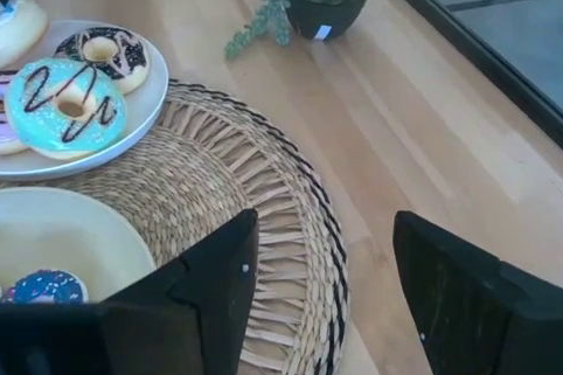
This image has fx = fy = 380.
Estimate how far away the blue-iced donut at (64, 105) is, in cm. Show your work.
True span: about 8.2 cm
Edges: (48, 58), (81, 156)
Span in the image = sqrt((81 - 48)^2 + (156 - 58)^2) = 103 px
Distance from the camera = focal length * true span / span in the image = 380 * 8.2 / 103 = 30.3 cm
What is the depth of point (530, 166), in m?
0.370
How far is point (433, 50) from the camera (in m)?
0.464
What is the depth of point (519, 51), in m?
2.206
